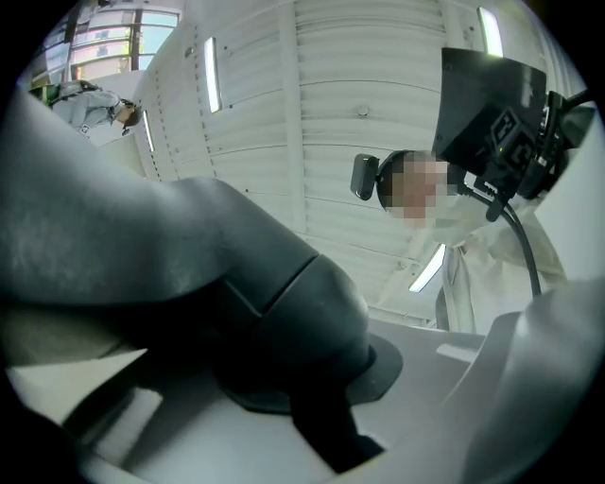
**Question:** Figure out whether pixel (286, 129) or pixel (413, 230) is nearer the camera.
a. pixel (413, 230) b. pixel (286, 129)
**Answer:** b. pixel (286, 129)

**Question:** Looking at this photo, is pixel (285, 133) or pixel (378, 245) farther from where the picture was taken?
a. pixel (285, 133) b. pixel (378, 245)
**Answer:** b. pixel (378, 245)

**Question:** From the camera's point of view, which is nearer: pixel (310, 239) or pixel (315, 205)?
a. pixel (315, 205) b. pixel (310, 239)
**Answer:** a. pixel (315, 205)

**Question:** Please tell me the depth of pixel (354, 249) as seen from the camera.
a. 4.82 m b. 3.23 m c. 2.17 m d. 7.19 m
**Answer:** c. 2.17 m

